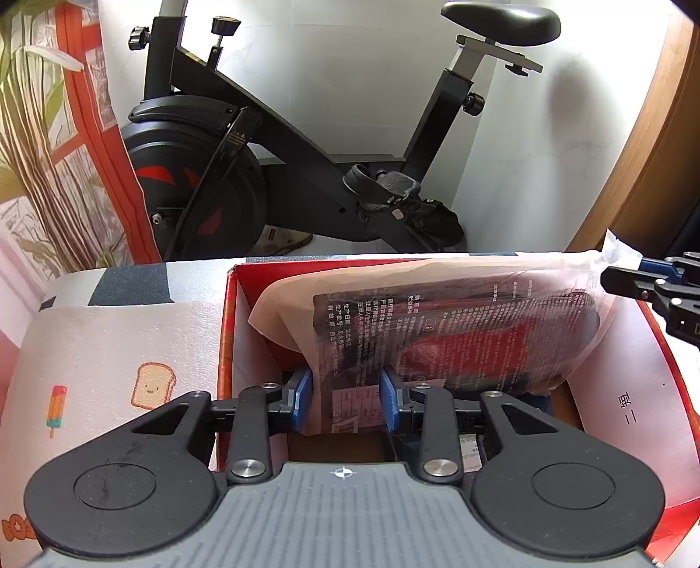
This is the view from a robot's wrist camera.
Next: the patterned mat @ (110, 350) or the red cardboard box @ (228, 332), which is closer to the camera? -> red cardboard box
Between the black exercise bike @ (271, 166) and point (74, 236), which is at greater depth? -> black exercise bike @ (271, 166)
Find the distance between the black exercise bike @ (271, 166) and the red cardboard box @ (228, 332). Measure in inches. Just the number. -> 24.5
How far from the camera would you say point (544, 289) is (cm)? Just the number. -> 15.1
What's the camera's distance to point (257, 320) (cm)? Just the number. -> 13.4
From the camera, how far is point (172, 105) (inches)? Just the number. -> 19.2
